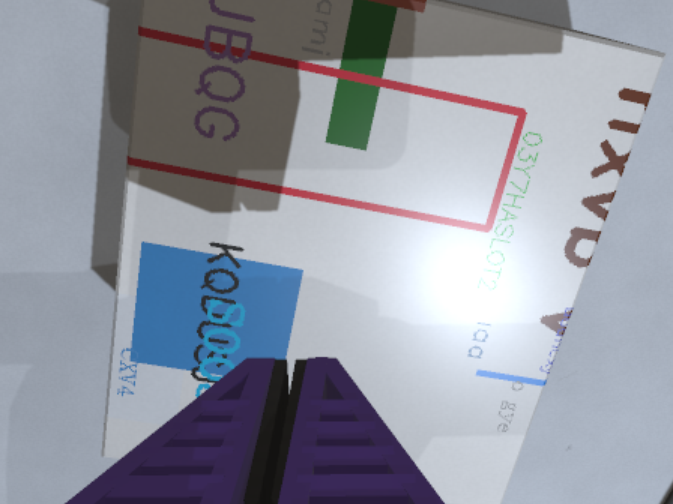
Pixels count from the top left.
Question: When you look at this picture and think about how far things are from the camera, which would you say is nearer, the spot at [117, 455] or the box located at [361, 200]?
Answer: The box located at [361, 200].

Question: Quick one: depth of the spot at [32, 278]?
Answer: Approximately 182 mm.

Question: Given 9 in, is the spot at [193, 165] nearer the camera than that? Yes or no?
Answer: Yes.

